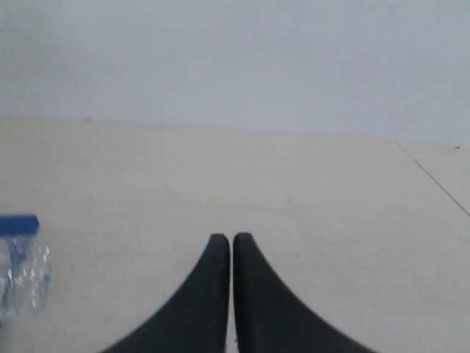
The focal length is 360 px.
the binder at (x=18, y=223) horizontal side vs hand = Left
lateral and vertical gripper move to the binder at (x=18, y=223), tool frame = Left by 23.8 centimetres; down by 13.7 centimetres
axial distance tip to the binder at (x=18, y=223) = 26.2 centimetres
